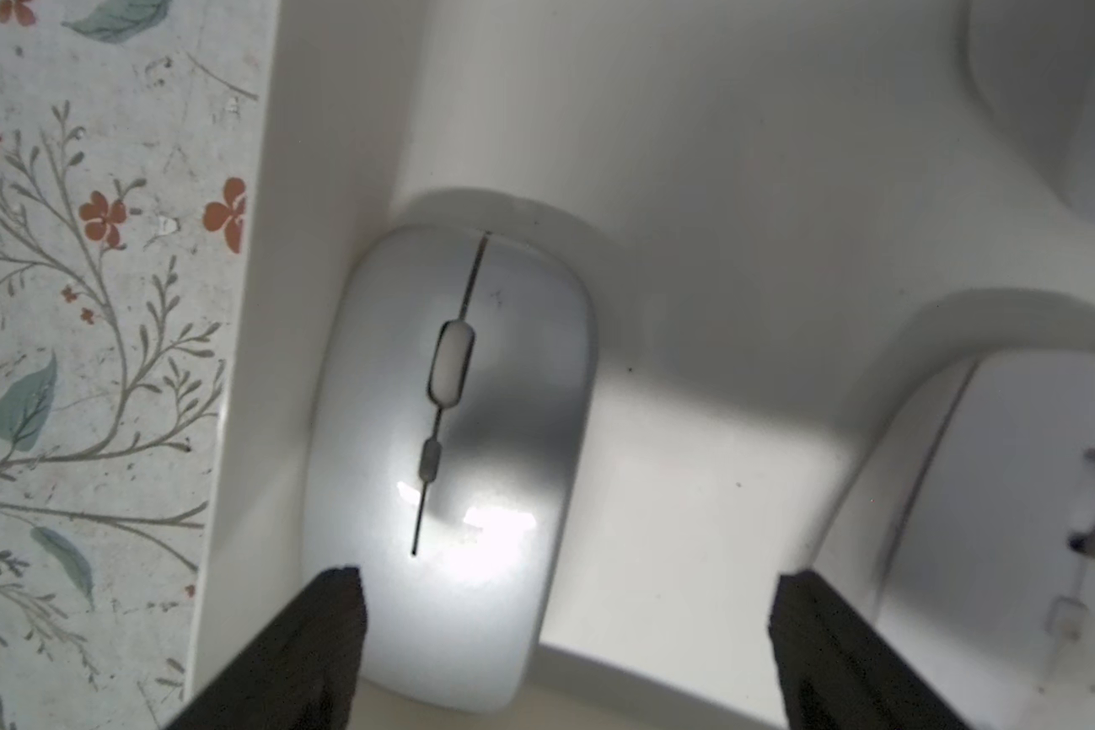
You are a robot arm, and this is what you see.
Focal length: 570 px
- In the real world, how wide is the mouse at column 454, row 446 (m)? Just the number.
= 0.056
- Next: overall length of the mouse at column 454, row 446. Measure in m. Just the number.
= 0.100
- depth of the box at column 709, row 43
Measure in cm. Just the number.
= 11.2
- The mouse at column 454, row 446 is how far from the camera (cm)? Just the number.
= 11.2
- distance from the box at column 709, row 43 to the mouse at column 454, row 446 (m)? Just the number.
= 0.090
